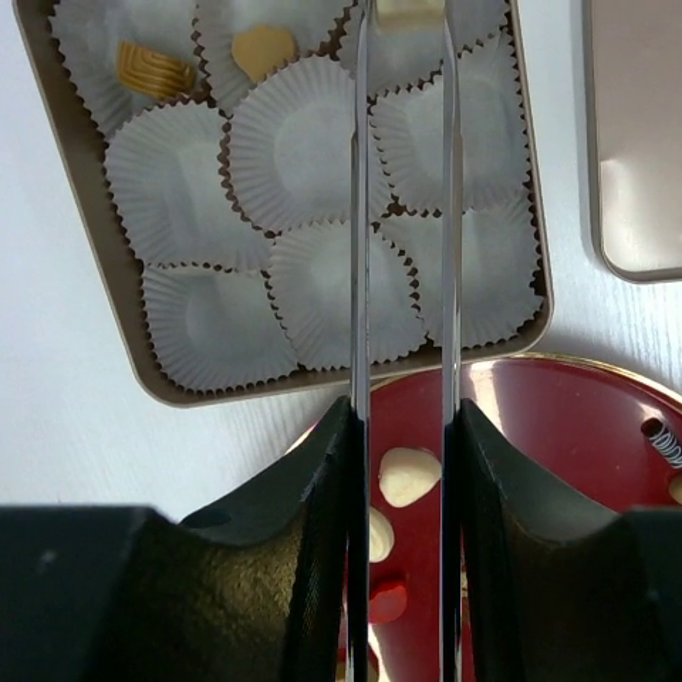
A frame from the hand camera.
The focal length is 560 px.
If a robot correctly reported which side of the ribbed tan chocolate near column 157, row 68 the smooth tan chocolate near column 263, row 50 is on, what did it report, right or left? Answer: right
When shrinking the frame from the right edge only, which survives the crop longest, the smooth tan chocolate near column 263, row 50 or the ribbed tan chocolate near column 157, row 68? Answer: the ribbed tan chocolate
